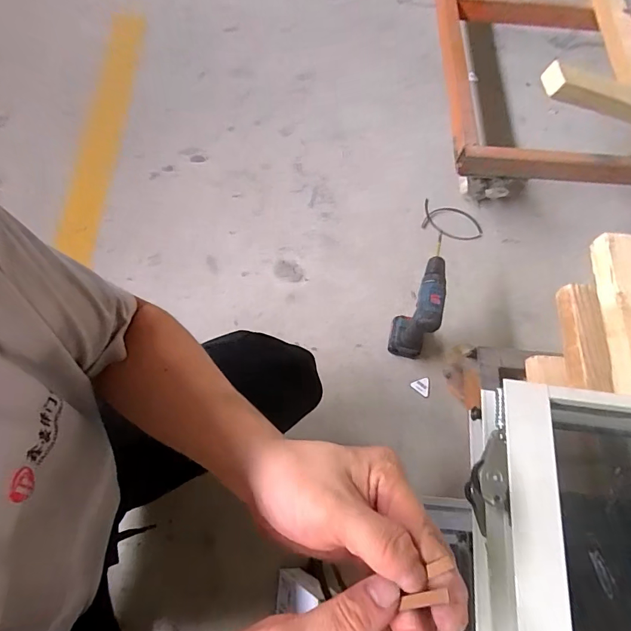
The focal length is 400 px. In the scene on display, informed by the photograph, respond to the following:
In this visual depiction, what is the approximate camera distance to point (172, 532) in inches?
29.52

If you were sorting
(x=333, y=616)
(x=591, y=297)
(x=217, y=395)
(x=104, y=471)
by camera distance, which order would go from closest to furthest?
(x=333, y=616)
(x=217, y=395)
(x=104, y=471)
(x=591, y=297)

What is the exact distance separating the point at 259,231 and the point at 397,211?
374mm

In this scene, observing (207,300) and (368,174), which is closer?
(207,300)

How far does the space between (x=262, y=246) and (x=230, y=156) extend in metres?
0.316

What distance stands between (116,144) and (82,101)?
159mm

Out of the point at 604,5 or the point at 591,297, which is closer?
the point at 591,297

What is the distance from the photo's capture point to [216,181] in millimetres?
1110

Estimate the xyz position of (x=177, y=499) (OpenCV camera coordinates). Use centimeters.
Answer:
(-28.1, 37.6, 78.0)

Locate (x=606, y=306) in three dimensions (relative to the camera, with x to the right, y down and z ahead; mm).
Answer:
(408, -11, 570)

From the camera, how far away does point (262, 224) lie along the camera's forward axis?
3.424 ft

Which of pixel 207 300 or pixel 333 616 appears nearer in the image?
pixel 333 616

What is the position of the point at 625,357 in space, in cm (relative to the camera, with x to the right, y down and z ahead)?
(41.9, 5.8, 54.5)

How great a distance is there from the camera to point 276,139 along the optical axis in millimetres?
1166

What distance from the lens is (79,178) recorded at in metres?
1.429

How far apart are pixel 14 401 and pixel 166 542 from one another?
24.99 inches

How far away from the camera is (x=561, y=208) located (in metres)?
1.075

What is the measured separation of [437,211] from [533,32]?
71.1cm

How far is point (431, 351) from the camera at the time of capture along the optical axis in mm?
927

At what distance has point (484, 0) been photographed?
3.905 ft

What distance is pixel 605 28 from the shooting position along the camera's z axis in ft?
4.089

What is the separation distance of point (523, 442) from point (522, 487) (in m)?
0.031

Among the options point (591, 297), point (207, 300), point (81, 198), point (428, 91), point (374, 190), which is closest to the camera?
point (591, 297)
